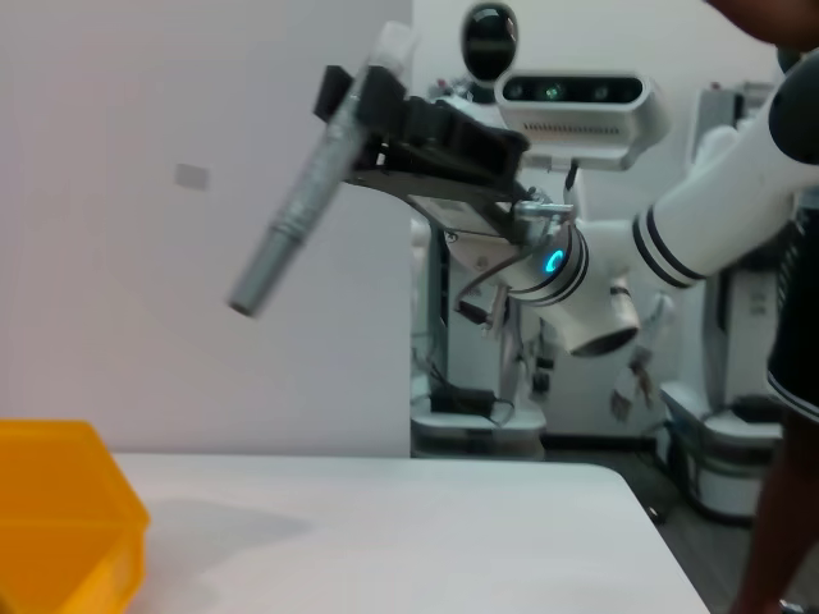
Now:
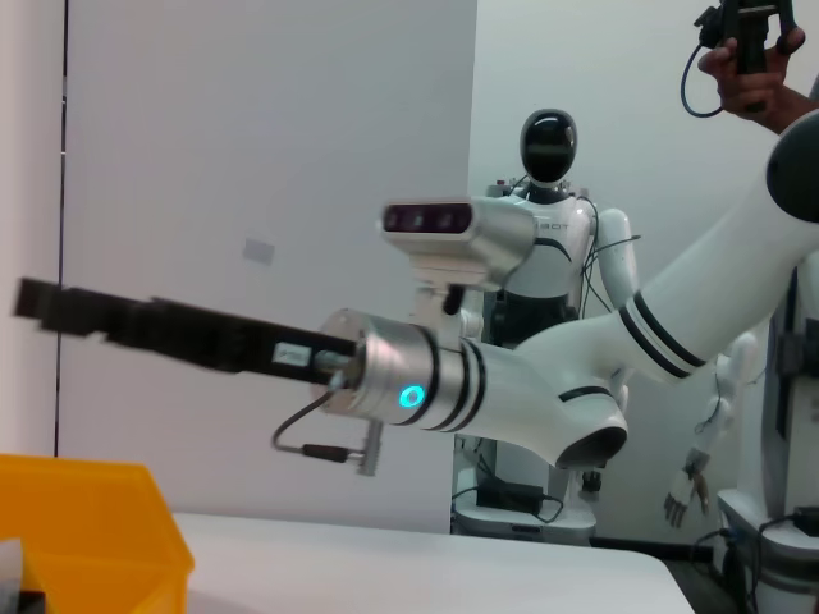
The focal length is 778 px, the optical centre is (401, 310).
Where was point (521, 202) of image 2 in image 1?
[465, 104]
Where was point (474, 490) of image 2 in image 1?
[427, 398]
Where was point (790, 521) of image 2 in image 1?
[730, 410]
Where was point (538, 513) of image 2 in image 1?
[489, 416]
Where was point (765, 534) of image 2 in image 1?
[707, 423]
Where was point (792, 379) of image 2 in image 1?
[732, 274]
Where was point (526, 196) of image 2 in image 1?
[469, 97]
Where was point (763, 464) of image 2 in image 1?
[704, 357]
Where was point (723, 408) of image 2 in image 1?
[666, 305]
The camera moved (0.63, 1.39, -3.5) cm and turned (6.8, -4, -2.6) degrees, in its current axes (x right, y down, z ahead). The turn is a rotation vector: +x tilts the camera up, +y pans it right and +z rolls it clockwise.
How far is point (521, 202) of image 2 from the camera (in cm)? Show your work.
Match in image 1: (465, 104)
Lens distortion: small
With the camera's turn undone = (465, 104) rotated by (-6.8, 4, 2.6) degrees = (525, 203)
Parallax in x = 525 - 521 = 4 px, too small to triangulate
Depth: about 234.3 cm
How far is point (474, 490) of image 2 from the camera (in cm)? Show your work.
Match in image 1: (427, 398)
Lens distortion: small
With the camera's turn undone = (427, 398) rotated by (-6.8, 4, 2.6) degrees = (476, 496)
Parallax in y = 496 - 490 = 6 px, too small to triangulate
Depth: about 257.2 cm
